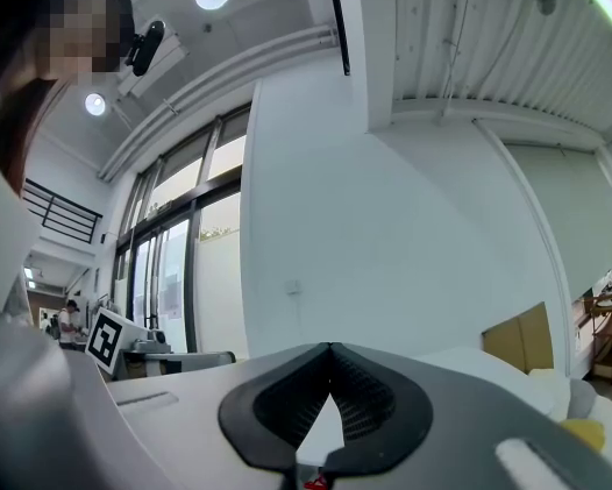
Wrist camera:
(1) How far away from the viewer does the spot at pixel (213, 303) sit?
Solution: About 1623 mm
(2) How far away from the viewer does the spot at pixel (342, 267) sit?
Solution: About 1033 mm
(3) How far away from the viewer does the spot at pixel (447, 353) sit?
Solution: About 547 mm
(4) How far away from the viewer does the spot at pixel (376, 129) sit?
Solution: About 1297 mm
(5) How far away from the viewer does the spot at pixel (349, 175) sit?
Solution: About 1227 mm
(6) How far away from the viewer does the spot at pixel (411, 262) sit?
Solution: About 913 mm
